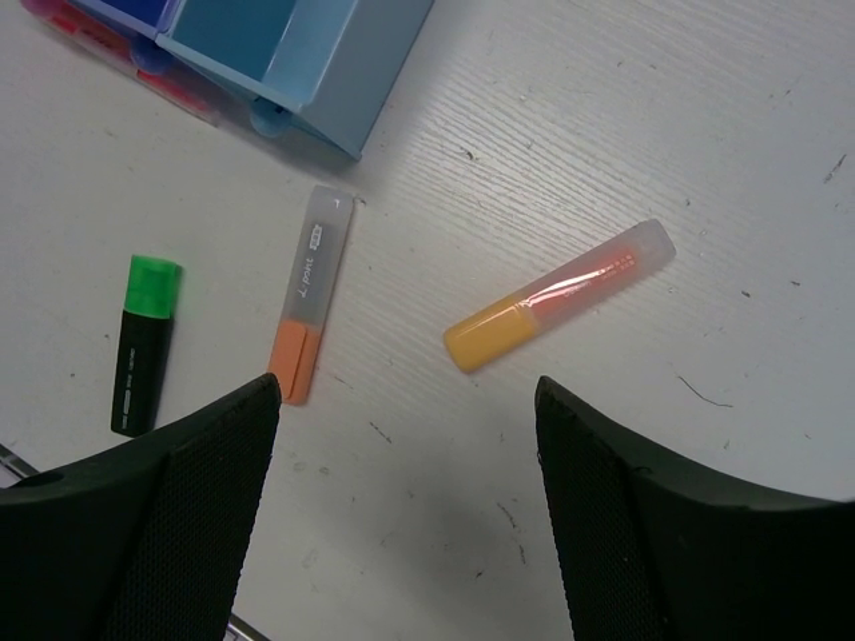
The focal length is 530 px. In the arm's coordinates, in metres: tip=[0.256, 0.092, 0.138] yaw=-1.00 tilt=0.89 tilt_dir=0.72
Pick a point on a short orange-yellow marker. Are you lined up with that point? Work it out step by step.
Short orange-yellow marker: at (555, 297)
Spot straight below the gripper: (456, 359)
Error right in the image ≈ 0.047 m
Error up in the image ≈ 0.030 m
Image right, in the arm's axes = (cos(yaw), sin(yaw)) = (cos(-1.00), sin(-1.00)) = (0.540, -0.841)
Image up, in the arm's axes = (-sin(yaw), cos(yaw)) = (0.841, 0.540)
Move = error right × image right + error up × image up = 0.047 × (0.540, -0.841) + 0.030 × (0.841, 0.540) = (0.051, -0.023) m
Target = tip + move = (0.256, 0.092) + (0.051, -0.023) = (0.307, 0.069) m
Distance to move = √(0.051² + (-0.023)²) = 0.056 m
Lined up (within 0.02 m)? 0.056 ≥ 0.02, so no
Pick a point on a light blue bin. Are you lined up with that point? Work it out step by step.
Light blue bin: at (307, 54)
Spot straight below the gripper: (456, 359)
Error right in the image ≈ -0.082 m
Error up in the image ≈ 0.162 m
Image right, in the arm's axes = (cos(yaw), sin(yaw)) = (cos(-1.00), sin(-1.00)) = (0.540, -0.841)
Image up, in the arm's axes = (-sin(yaw), cos(yaw)) = (0.841, 0.540)
Move = error right × image right + error up × image up = -0.082 × (0.540, -0.841) + 0.162 × (0.841, 0.540) = (0.092, 0.156) m
Target = tip + move = (0.256, 0.092) + (0.092, 0.156) = (0.348, 0.248) m
Distance to move = √(0.092² + 0.156²) = 0.181 m
Lined up (within 0.02 m)? 0.181 ≥ 0.02, so no
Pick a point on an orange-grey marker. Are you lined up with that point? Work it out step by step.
Orange-grey marker: at (310, 294)
Spot straight below the gripper: (456, 359)
Error right in the image ≈ -0.078 m
Error up in the image ≈ 0.032 m
Image right, in the arm's axes = (cos(yaw), sin(yaw)) = (cos(-1.00), sin(-1.00)) = (0.540, -0.841)
Image up, in the arm's axes = (-sin(yaw), cos(yaw)) = (0.841, 0.540)
Move = error right × image right + error up × image up = -0.078 × (0.540, -0.841) + 0.032 × (0.841, 0.540) = (-0.015, 0.083) m
Target = tip + move = (0.256, 0.092) + (-0.015, 0.083) = (0.241, 0.175) m
Distance to move = √((-0.015)² + 0.083²) = 0.084 m
Lined up (within 0.02 m)? 0.084 ≥ 0.02, so no
